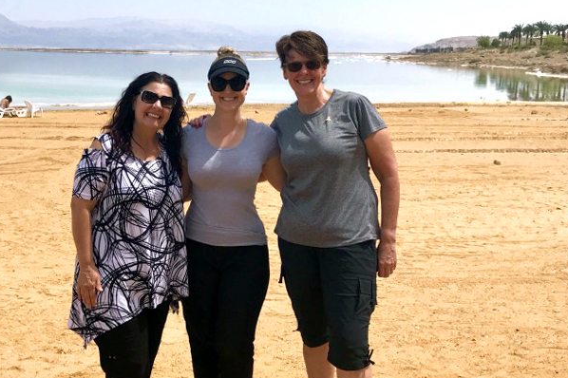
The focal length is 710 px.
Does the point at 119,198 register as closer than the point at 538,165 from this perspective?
Yes

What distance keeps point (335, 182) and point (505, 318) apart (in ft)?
10.2

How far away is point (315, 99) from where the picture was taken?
3.31 metres

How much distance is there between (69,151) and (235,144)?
11.4 meters

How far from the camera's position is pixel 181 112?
11.4 feet

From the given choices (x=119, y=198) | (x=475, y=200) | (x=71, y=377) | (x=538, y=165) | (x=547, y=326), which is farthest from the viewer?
(x=538, y=165)

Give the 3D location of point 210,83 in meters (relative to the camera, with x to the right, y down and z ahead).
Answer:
(-0.35, -0.50, 3.37)

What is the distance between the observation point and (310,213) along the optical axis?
127 inches

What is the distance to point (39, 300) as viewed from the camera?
19.3 feet

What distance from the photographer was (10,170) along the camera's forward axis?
11710 mm

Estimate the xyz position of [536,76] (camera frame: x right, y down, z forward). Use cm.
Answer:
(1871, -840, 5556)

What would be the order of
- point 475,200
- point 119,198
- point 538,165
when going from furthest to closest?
point 538,165
point 475,200
point 119,198

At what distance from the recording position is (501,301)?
6130mm

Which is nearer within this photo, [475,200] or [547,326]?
[547,326]

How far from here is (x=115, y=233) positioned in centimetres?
317

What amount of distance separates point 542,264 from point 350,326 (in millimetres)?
4557

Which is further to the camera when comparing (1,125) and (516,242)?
(1,125)

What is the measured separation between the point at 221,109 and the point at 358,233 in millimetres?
852

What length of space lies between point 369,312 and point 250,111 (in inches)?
788

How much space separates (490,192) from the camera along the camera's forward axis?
417 inches

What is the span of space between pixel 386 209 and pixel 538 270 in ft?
13.7

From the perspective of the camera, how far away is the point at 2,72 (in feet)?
185

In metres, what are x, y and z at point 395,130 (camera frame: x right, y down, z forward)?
(2.80, -1.48, 18.47)
